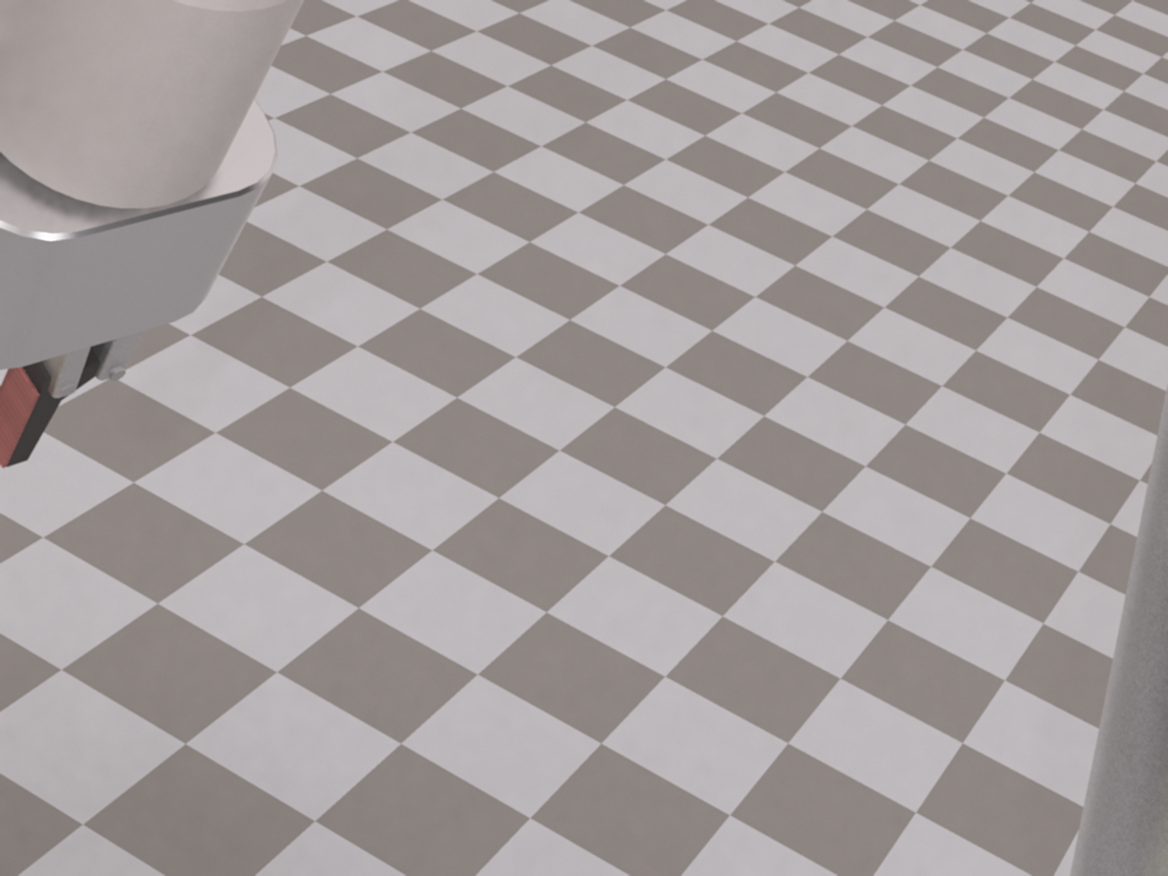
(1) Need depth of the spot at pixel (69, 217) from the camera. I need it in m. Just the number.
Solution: 0.452
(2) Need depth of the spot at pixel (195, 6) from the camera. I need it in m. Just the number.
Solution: 0.411
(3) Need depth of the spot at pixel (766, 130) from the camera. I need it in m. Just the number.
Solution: 1.216
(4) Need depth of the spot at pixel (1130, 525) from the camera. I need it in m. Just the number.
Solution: 0.947
